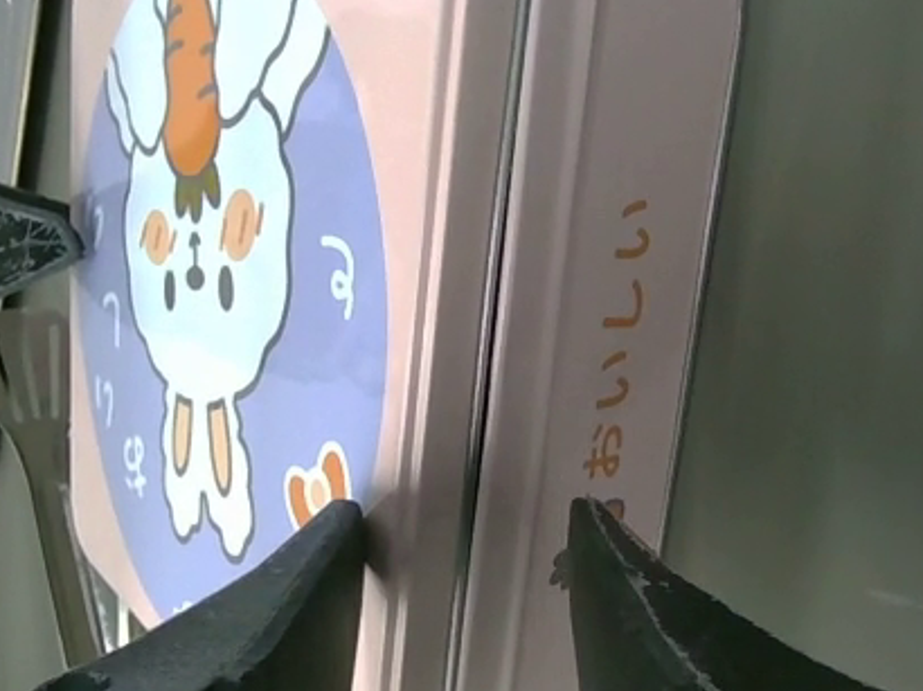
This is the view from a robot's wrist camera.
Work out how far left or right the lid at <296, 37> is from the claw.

It's 3.0 centimetres to the left.

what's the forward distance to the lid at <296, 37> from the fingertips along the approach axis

6.6 centimetres more.

